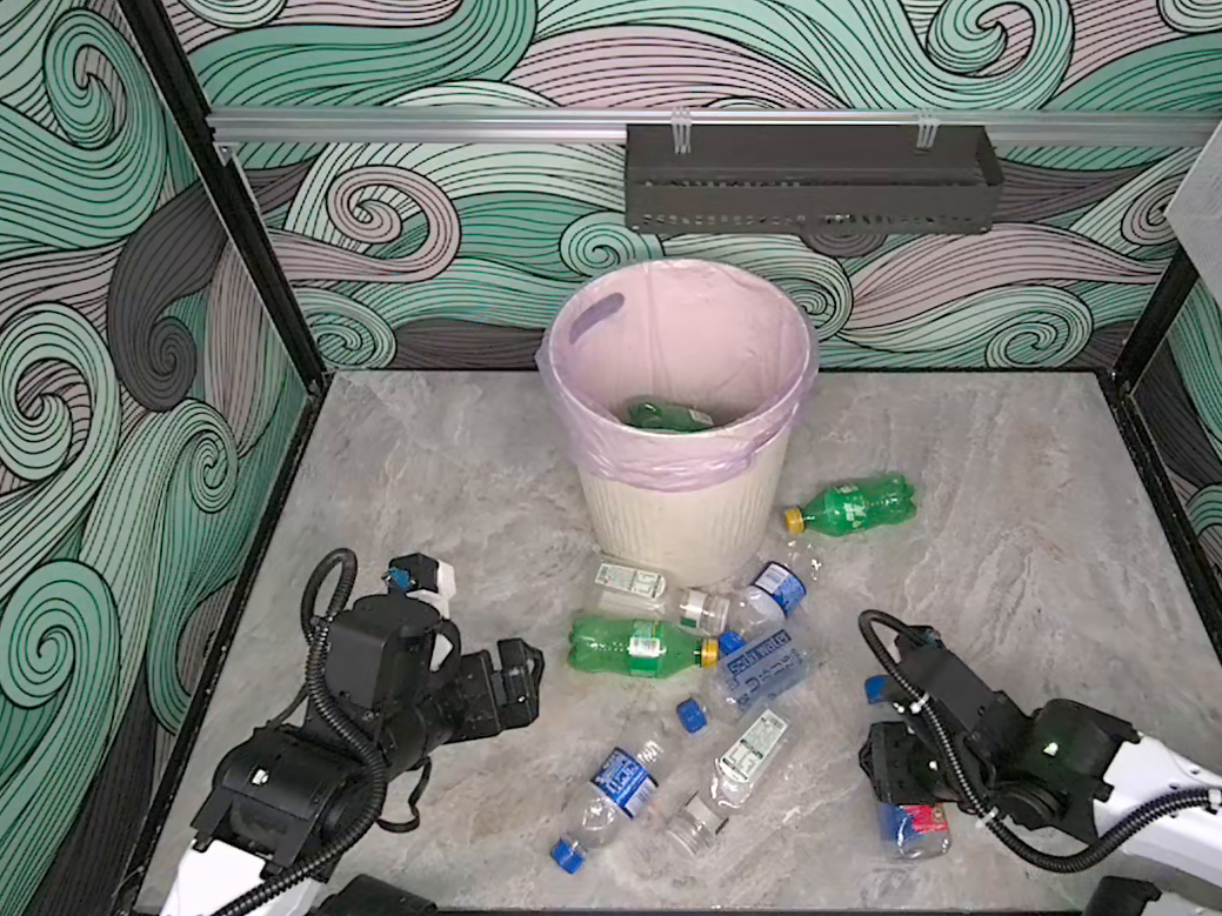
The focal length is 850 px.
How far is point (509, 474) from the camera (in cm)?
112.0
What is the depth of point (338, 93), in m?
0.962
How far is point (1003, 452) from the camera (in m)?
1.144
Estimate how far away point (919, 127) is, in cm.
95.0
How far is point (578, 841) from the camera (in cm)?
80.8
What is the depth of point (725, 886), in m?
0.804
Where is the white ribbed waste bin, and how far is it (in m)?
(706, 532), 0.915 m
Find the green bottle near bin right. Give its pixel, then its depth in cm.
(885, 501), 103.3 cm
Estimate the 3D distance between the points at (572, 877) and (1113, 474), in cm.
83.2
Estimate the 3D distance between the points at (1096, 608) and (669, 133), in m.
0.733
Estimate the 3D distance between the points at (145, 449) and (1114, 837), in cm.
94.1
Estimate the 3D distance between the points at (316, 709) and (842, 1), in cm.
81.5
